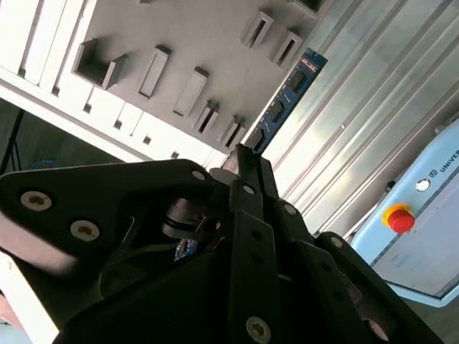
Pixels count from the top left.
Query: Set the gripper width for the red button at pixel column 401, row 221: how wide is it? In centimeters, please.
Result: Approx. 2.8cm.
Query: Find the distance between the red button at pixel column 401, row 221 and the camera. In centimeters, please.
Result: Approx. 40.5cm.
